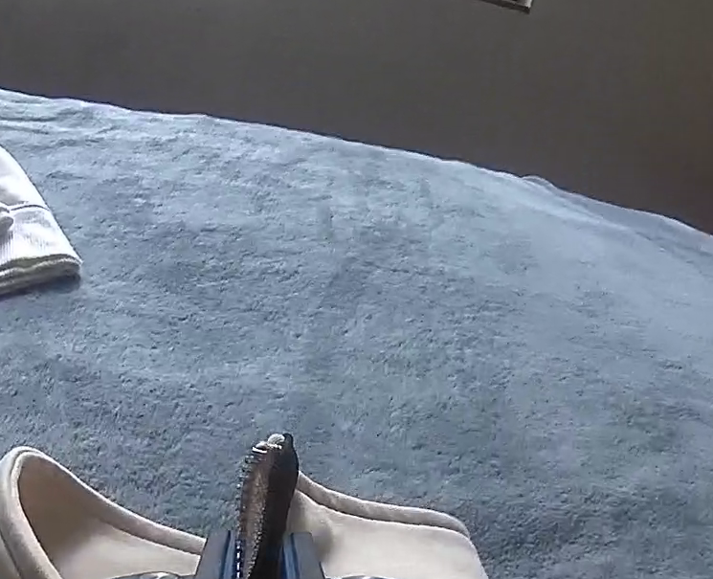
Between the bed at (457, 313) and the point at (188, 420), what's closest to the camera?
point at (188, 420)

I'm trying to tell which is farther from the camera, the point at (33, 17) or the point at (185, 308).
point at (33, 17)

Could you check which is nearer to the camera, the point at (273, 79) or the point at (624, 511)?
point at (624, 511)

How far is the point at (507, 137) from the bed at (457, 313)? [millimeters] Number only.
973

Estimate the true distance between the point at (185, 308) and the point at (188, 420). [millimeters] Number only.
88

What distance is there between the point at (279, 32) and the point at (273, 79)? [millimeters] Number only.
90

I'd like the distance from the camera to the point at (279, 32). [millimeters] Number only.
1221

